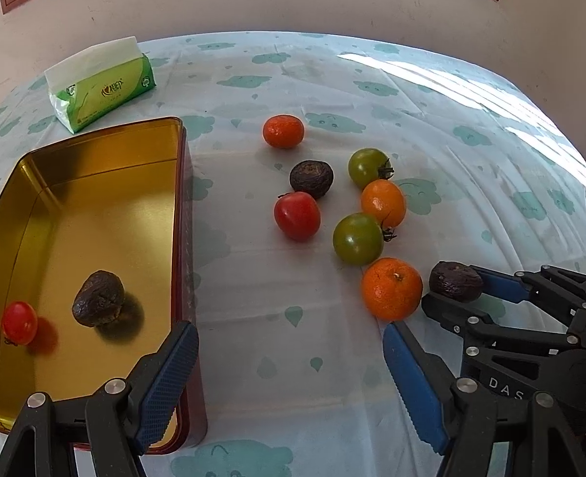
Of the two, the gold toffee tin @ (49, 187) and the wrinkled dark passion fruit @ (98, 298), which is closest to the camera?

the wrinkled dark passion fruit

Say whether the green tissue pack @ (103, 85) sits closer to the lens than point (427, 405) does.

no

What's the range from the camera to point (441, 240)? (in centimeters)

23.3cm

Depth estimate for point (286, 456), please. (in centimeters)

13.5cm

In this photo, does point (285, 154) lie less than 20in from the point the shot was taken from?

yes

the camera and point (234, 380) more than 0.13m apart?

yes

